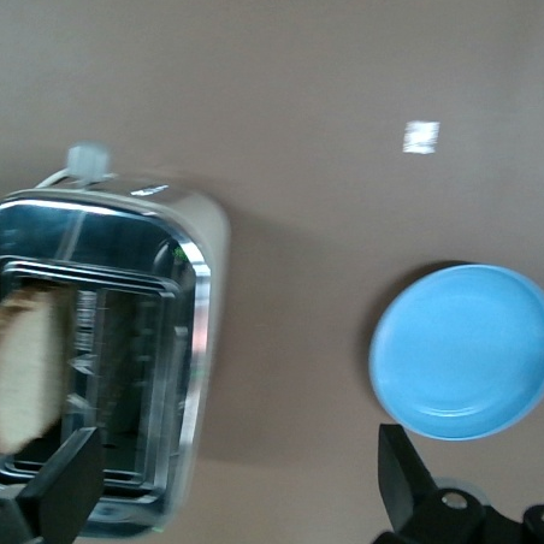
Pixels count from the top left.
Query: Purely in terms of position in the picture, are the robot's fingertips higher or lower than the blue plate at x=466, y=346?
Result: Lower
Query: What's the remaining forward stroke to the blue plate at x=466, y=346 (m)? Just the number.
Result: 0.332
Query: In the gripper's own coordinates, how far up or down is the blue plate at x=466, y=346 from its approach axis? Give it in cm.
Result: down: 5.9
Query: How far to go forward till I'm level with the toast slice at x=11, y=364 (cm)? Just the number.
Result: 10.3
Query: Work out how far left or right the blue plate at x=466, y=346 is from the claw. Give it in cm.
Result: right: 21.7
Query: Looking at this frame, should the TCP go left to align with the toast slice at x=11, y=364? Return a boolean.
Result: True
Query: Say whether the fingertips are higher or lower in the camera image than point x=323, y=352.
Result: Lower
